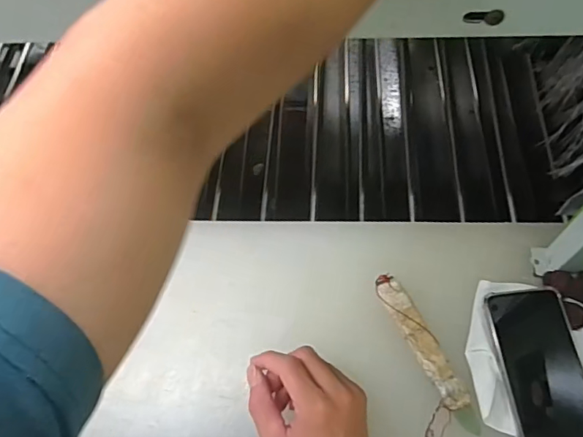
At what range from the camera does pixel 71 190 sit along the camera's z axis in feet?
0.518

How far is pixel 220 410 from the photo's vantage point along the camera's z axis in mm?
489

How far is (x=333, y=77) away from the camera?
1094mm

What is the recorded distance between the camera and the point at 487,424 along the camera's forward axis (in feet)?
1.478

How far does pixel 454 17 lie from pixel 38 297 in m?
0.319

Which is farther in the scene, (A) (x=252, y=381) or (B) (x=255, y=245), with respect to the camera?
(B) (x=255, y=245)

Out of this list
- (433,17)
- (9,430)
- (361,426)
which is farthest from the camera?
(361,426)

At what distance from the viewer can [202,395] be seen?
1.625ft

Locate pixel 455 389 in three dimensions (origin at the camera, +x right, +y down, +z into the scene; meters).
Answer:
(0.156, 0.162, 0.461)

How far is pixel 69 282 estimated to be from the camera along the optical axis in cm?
15.4

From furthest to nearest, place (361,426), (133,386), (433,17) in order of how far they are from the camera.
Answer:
(133,386) > (361,426) > (433,17)

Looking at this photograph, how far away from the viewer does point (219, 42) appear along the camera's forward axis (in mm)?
181

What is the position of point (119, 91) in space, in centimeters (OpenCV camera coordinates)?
(-5.6, -4.2, 16.3)

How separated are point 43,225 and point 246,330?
1.269 feet

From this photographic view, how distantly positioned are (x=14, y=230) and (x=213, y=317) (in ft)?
1.270

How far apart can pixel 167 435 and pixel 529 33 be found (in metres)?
0.467

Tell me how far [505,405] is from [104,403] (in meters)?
0.391

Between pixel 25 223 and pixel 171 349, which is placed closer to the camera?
pixel 25 223

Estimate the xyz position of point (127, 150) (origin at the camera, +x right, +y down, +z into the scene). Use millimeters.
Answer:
(-54, -23, 166)

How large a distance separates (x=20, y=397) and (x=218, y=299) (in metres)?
0.384

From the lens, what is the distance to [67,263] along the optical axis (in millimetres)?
154

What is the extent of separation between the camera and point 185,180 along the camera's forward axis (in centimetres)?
19.5

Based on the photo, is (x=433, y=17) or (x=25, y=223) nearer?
(x=25, y=223)
